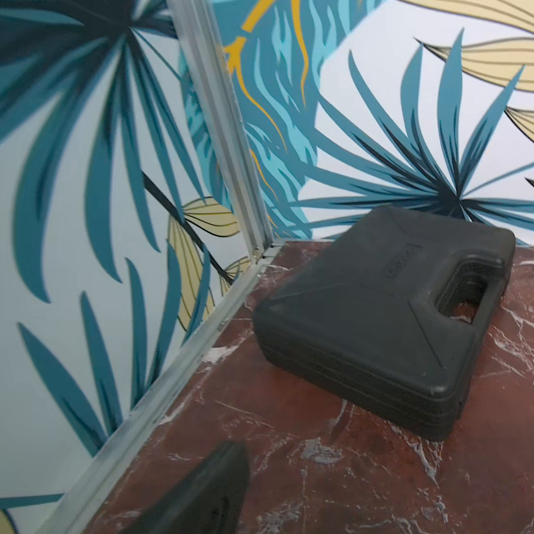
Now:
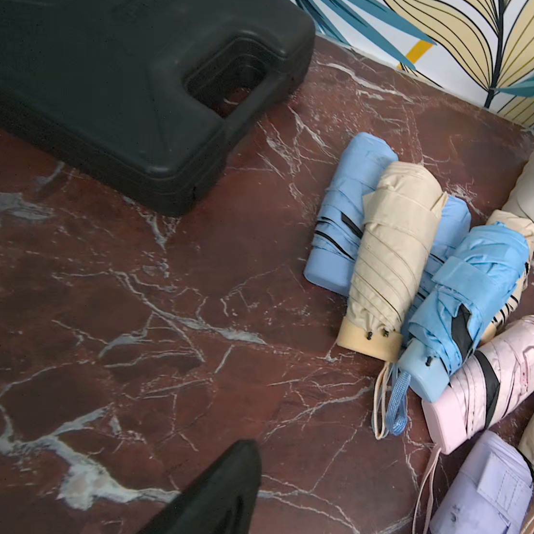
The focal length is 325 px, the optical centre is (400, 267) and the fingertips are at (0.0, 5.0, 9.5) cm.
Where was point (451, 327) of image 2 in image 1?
out of view
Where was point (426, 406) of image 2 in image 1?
out of view
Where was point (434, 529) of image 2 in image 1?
out of view
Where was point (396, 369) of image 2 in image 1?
out of view
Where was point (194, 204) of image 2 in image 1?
[453, 423]
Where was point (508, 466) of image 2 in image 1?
out of view
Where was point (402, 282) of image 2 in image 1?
out of view
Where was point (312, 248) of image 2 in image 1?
out of view
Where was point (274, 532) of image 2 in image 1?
out of view
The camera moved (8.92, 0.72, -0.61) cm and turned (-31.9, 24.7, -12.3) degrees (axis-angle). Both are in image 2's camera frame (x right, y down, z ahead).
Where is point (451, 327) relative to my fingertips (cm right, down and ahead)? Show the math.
Same point in image 1: out of view, so can't triangulate
Depth by eye ≈ 25.1 cm
Right of the camera ≈ 4.0 cm
Down from the camera ≈ 4.3 cm
Offset = (right, down, depth) − fingertips = (4.0, 4.3, 25.1) − (0.0, 5.0, 9.5) = (4.0, -0.7, 15.6) cm
Would the fingertips close on that exact spot? no
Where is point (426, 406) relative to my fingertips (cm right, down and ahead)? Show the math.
Same point in image 1: out of view, so can't triangulate
Depth by eye ≈ 28.3 cm
Right of the camera ≈ 2.2 cm
Down from the camera ≈ 11.3 cm
Offset = (right, down, depth) − fingertips = (2.2, 11.3, 28.3) − (0.0, 5.0, 9.5) = (2.2, 6.3, 18.8) cm
Would the fingertips close on that exact spot? no
